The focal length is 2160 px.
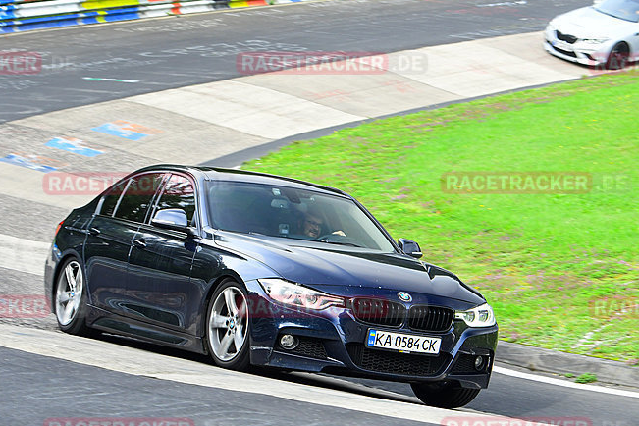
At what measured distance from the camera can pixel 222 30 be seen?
5307 centimetres

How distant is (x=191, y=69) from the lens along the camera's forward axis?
1776 inches

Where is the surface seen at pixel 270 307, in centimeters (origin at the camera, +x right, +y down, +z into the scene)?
(-33, 63, 1437)

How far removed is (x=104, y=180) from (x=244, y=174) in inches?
559

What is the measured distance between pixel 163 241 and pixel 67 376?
145 inches

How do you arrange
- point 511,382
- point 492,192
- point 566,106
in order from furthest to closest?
point 566,106, point 492,192, point 511,382

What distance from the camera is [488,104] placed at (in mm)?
41974

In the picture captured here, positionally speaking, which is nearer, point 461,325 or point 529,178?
point 461,325

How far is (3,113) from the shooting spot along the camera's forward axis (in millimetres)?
37408

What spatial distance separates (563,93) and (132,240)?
86.7 ft

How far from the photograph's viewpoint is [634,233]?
83.9 ft

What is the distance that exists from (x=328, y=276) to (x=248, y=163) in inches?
754

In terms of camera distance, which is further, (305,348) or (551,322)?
(551,322)

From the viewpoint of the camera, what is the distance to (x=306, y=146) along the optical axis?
3637 cm

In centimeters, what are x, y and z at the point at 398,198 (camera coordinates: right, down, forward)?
(109, -20, 3006)

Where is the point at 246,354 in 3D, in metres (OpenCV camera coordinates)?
(-0.49, 0.96, 14.63)

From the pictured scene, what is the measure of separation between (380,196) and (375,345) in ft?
52.3

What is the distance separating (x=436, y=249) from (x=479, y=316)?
1008 centimetres

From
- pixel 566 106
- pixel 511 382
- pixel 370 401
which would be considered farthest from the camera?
pixel 566 106

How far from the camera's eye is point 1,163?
107 feet

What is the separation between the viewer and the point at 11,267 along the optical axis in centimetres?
2384

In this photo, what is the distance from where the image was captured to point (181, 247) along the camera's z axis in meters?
16.3
